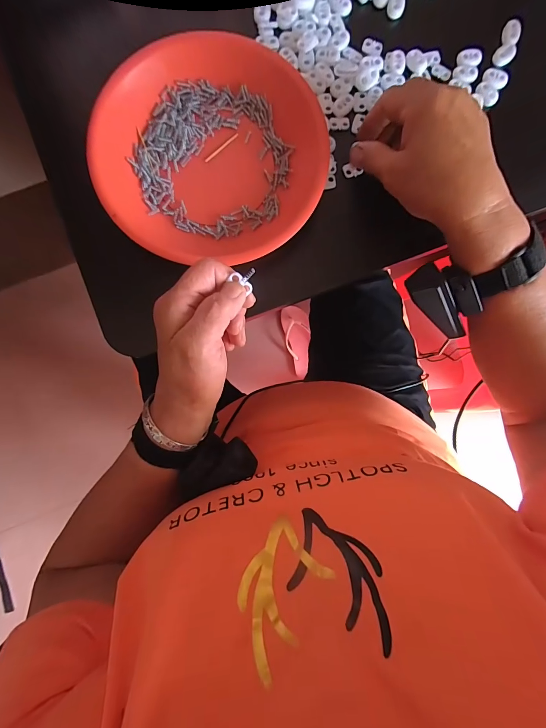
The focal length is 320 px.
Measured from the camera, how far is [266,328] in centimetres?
101.6

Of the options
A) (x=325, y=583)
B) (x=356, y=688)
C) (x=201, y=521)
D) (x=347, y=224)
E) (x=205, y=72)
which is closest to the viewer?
(x=356, y=688)

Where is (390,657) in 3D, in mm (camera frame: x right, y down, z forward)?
(54, 135, 147)

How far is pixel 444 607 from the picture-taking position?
0.155m

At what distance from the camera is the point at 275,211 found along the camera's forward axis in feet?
0.932

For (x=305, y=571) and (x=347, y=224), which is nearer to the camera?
(x=305, y=571)

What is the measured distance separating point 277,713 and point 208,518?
0.100 m

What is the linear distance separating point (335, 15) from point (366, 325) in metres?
0.345

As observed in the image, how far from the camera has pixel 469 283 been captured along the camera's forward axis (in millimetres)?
250

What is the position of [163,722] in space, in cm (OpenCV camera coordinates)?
(-4.6, 15.1, 13.5)

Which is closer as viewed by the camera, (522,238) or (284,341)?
(522,238)

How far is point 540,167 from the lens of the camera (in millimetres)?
355

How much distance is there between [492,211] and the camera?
22.7 cm

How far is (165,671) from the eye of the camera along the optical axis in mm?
148

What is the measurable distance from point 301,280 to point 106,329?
259mm

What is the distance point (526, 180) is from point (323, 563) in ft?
1.502

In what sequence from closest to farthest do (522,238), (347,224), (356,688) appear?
(356,688)
(522,238)
(347,224)

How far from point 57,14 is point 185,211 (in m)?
0.247

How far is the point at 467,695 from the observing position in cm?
13.0

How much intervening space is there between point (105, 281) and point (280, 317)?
75.8 centimetres

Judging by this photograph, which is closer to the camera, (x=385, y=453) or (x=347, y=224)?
(x=385, y=453)

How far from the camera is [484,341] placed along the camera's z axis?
0.286 meters

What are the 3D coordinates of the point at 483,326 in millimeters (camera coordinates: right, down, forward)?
(183, -33, 278)
